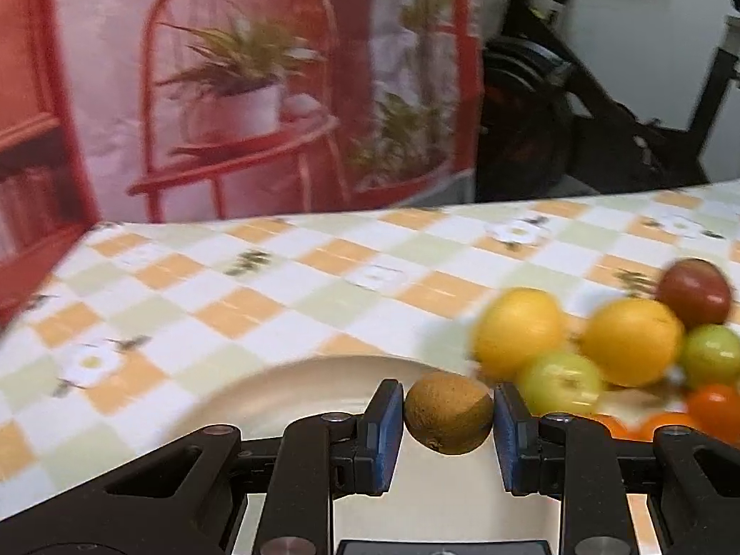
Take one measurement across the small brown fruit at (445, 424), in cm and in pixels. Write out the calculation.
Physical span ≈ 2.3 cm
Edge pixels: (439, 452), (456, 375)
Span in pixels = √((456 - 439)² + (452 - 375)²) = 79 px
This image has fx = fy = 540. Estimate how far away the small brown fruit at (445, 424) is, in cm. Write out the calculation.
Distance from the camera = focal length · physical span / span in pixels = 540 · 2.3 / 79 = 15.7 cm
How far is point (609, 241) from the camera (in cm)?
49.9
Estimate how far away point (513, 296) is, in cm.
31.8
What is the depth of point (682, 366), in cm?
29.9
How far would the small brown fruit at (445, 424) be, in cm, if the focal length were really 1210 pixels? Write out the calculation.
Distance from the camera = focal length · physical span / span in pixels = 1210 · 2.3 / 79 = 35.2 cm
